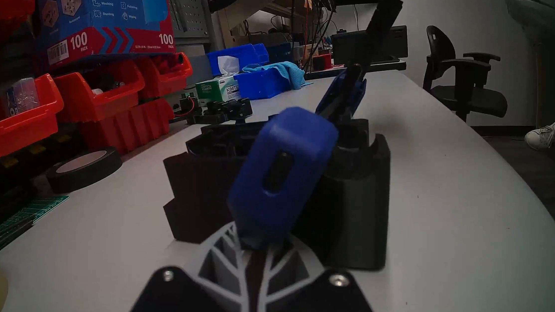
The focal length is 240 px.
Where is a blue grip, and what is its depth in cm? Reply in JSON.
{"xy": [278, 176], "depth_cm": 8.1}
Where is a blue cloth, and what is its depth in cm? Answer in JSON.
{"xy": [289, 70], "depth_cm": 69.5}
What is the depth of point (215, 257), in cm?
9.3
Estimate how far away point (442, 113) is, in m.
0.31
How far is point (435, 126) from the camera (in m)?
0.27
